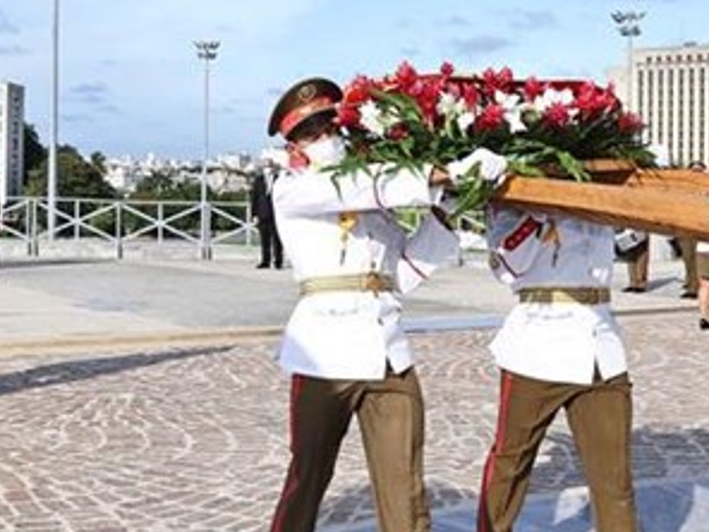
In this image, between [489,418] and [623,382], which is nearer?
[623,382]

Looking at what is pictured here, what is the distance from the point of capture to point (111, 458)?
705 centimetres

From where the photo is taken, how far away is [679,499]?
6389mm

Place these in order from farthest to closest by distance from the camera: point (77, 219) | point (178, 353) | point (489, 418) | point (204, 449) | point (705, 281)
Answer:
point (77, 219) → point (705, 281) → point (178, 353) → point (489, 418) → point (204, 449)

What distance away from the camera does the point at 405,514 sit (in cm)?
385

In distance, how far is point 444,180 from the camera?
149 inches

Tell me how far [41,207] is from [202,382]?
19.0 meters

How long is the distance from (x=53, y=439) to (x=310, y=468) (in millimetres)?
3739

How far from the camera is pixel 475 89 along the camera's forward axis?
13.6ft

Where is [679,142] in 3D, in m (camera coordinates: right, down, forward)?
(12.02, -4.60, 50.42)

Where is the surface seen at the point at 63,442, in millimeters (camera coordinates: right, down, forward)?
(-1670, 1014, 7434)

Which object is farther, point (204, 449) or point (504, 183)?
point (204, 449)

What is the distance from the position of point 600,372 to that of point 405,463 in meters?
0.90

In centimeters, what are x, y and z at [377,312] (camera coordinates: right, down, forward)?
(7, 14, 400)

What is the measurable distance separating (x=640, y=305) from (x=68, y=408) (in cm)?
990

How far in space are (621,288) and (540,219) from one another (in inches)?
585

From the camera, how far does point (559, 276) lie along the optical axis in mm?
4622

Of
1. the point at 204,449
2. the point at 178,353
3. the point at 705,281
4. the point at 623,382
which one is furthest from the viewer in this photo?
the point at 705,281

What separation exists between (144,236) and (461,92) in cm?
2308

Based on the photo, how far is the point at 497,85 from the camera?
420cm

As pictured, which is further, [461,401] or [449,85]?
[461,401]

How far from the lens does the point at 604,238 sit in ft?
15.4

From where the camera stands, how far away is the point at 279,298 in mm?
16494
